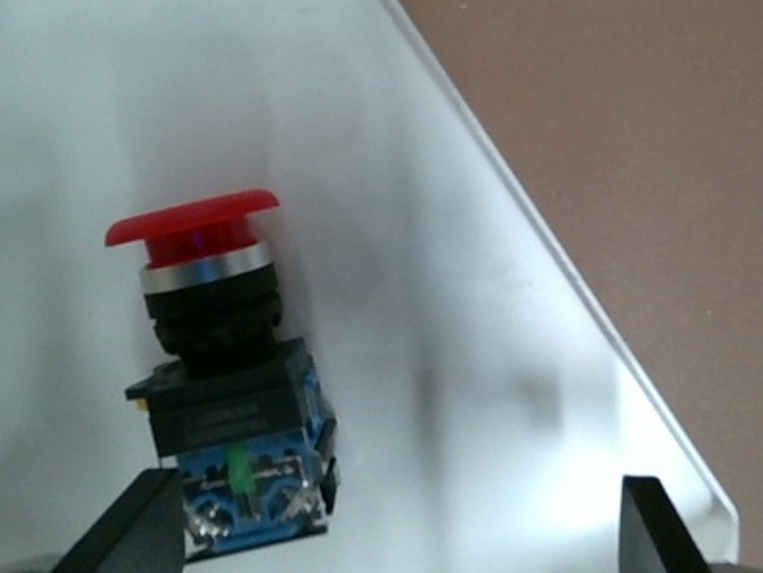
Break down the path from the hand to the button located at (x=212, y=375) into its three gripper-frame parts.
1.7 inches left, 1.0 inches up, 0.1 inches forward.
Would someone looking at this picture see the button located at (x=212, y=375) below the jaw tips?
No.
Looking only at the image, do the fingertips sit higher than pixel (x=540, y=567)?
Yes.
